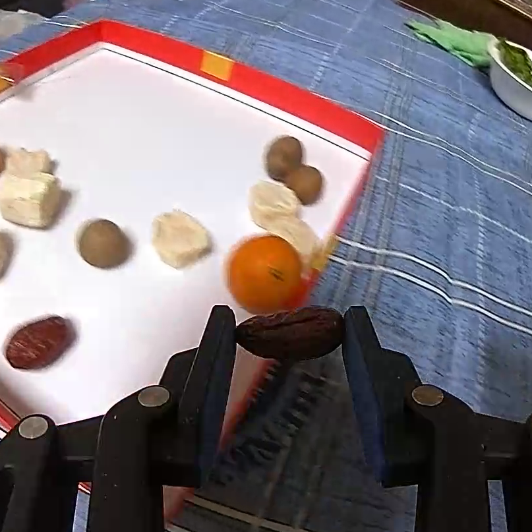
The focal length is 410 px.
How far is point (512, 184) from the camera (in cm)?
31.5
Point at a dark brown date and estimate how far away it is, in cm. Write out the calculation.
Position in the image: (305, 332)
Opposite edges: (286, 311), (295, 360)
Span in the image = √((295 − 286)² + (360 − 311)²) = 50 px
Real span ≈ 1.5 cm
Distance from the camera = focal length × real span / span in the image = 410 × 1.5 / 50 = 12.3 cm
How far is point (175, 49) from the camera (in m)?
0.297
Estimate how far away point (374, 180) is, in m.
0.273
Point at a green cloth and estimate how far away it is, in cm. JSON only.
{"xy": [467, 44], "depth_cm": 52.9}
